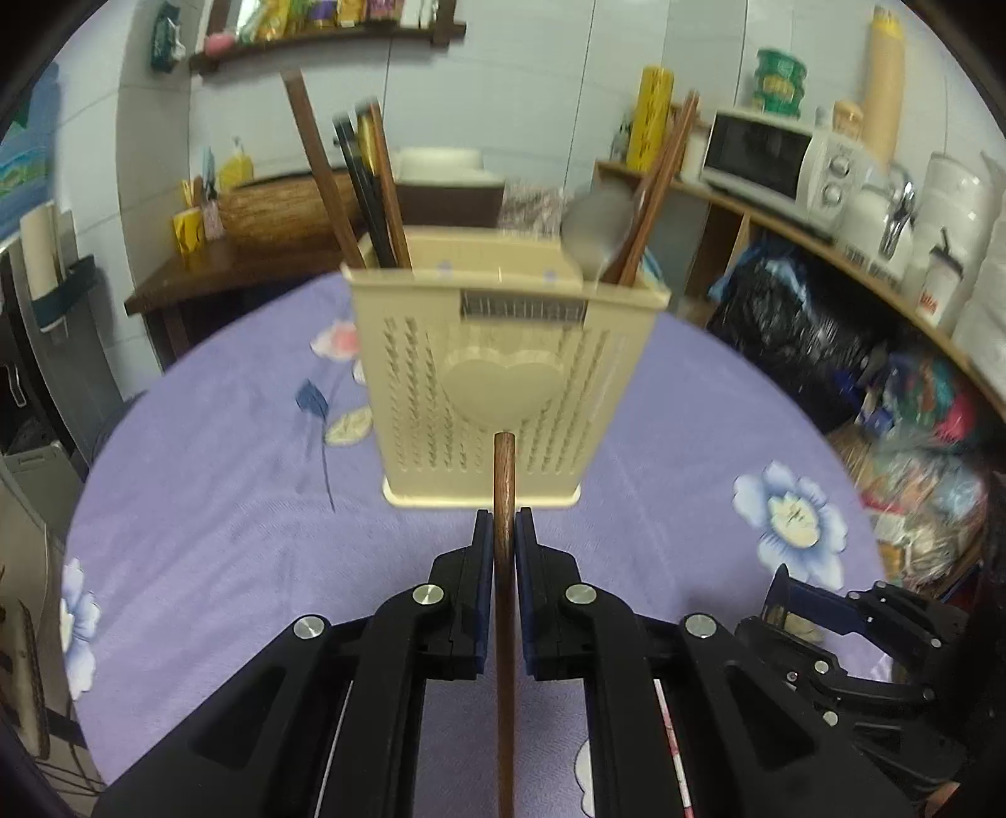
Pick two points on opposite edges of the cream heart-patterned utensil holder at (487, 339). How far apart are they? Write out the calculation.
True size ~ 12.9 cm
Edges: (363, 367), (634, 367)
Size in pixels = 634 - 363 = 271 px
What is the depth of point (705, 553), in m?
0.236
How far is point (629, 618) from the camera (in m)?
0.069
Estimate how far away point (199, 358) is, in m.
0.326
